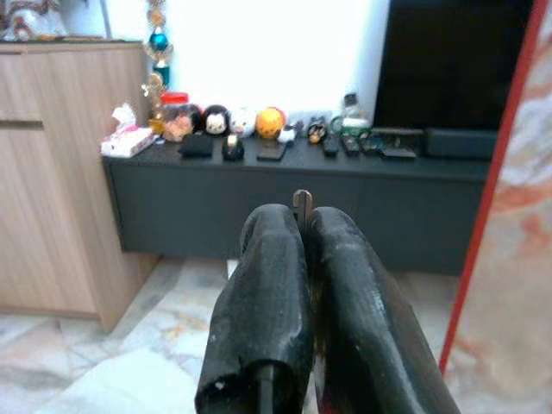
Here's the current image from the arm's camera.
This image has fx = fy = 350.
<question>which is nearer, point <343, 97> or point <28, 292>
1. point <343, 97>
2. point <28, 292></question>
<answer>2. point <28, 292></answer>
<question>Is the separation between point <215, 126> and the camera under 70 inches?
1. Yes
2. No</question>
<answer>1. Yes</answer>
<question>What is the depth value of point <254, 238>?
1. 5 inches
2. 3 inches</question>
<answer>2. 3 inches</answer>
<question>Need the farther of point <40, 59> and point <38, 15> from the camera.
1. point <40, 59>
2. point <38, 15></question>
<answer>2. point <38, 15></answer>
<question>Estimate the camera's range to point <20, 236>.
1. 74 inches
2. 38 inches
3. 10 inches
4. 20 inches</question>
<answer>2. 38 inches</answer>
